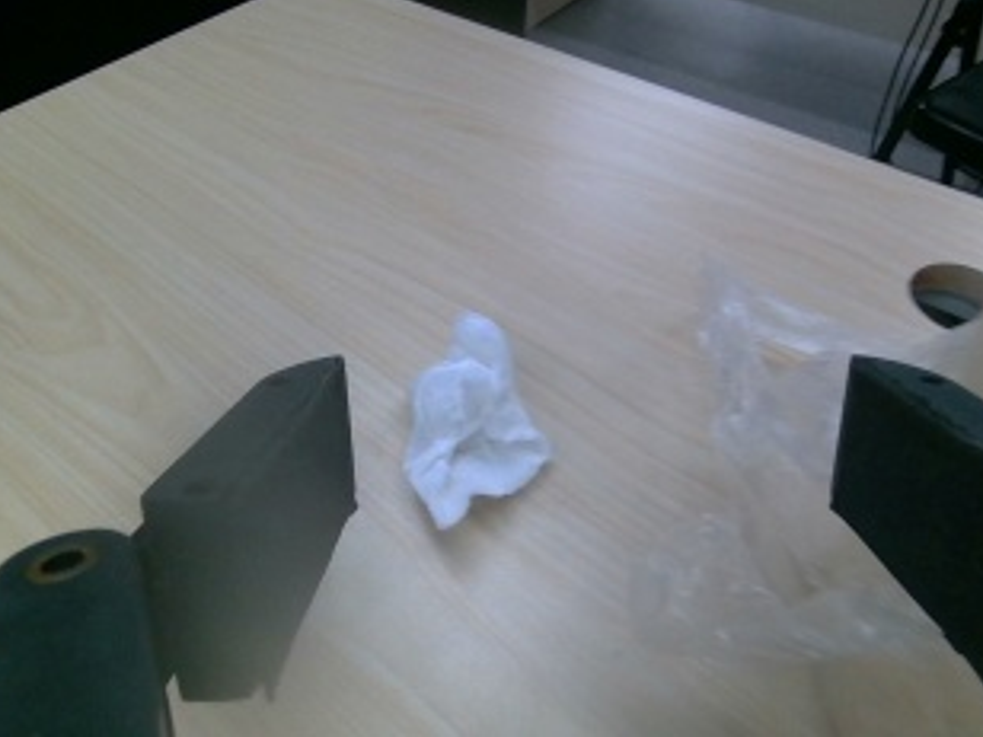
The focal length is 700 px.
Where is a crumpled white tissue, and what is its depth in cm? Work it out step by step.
Location: (473, 422)
Opposite edges: (435, 364), (500, 495)
Apparent size = sqrt((500 - 435)**2 + (495 - 364)**2) = 146 px
Physical size ~ 5.6 cm
Depth = focal length * physical size / apparent size = 700 * 5.6 / 146 = 26.8 cm
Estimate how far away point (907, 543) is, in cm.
8.4
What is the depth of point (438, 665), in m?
0.229
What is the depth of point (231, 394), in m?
0.300
